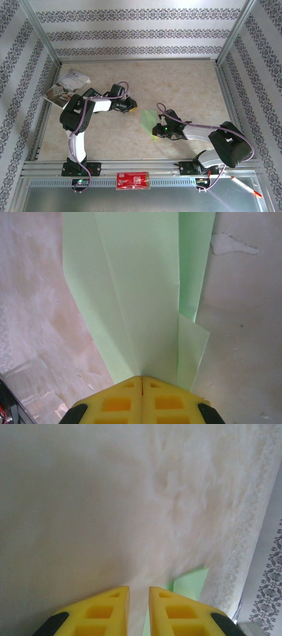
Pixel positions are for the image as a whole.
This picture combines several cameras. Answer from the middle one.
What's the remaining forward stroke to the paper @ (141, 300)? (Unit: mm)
About 10 mm.
